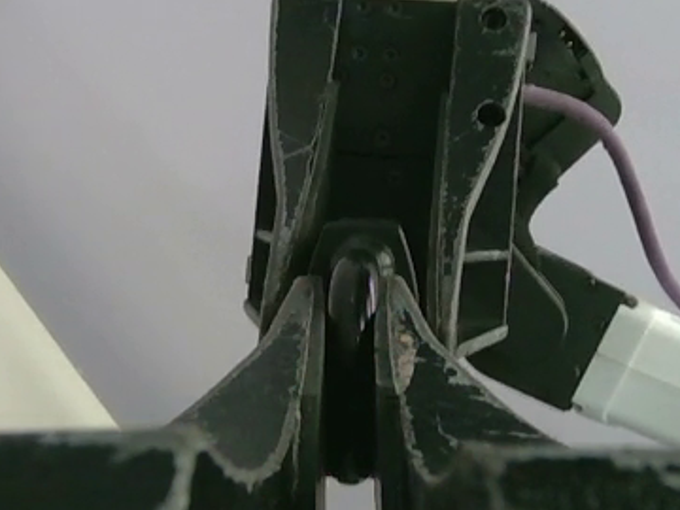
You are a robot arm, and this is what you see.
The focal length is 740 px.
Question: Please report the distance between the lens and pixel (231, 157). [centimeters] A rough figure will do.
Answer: The depth is 71 centimeters.

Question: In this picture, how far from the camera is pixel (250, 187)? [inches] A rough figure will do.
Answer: Approximately 28 inches.

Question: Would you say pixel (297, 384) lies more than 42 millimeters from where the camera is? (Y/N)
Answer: Y.

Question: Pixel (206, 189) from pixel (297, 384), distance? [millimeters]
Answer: Somewhere around 641 millimeters.

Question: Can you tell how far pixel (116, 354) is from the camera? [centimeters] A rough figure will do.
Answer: The depth is 73 centimeters.

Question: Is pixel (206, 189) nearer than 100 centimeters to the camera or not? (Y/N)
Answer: Y.

